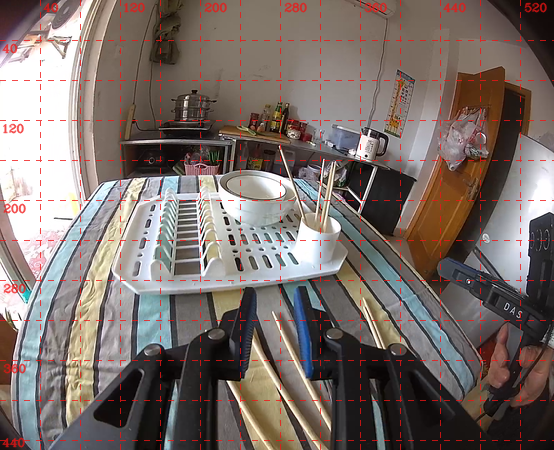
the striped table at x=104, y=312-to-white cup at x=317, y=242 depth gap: 127mm
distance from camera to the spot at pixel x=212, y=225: 360mm
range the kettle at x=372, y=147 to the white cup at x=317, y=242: 1285mm
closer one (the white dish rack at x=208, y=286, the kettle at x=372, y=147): the white dish rack
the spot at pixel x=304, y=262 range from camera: 348mm
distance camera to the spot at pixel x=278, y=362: 211mm
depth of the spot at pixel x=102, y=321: 189mm
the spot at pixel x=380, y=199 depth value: 1823mm
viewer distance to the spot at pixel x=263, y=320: 255mm
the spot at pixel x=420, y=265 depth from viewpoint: 1581mm
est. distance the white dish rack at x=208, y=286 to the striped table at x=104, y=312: 154mm
